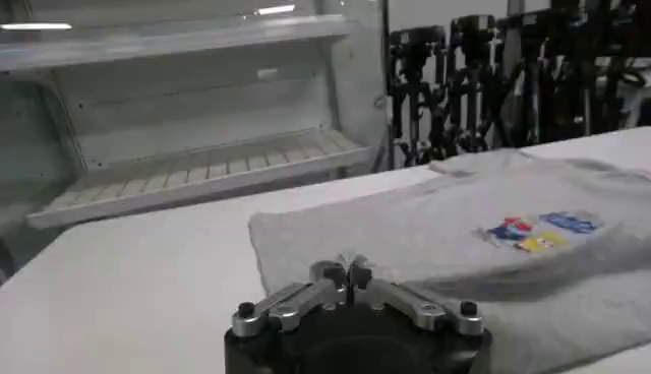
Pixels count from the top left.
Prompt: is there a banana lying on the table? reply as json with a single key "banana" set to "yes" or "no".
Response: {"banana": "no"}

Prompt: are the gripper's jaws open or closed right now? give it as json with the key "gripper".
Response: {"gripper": "closed"}

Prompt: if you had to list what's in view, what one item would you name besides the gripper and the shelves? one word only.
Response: fabric

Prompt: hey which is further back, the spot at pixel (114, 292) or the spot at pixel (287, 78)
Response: spot at pixel (287, 78)

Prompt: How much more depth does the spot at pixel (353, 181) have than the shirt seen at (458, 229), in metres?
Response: 0.191

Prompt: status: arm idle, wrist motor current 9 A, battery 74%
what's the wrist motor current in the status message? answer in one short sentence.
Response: the wrist motor current is 9 A.

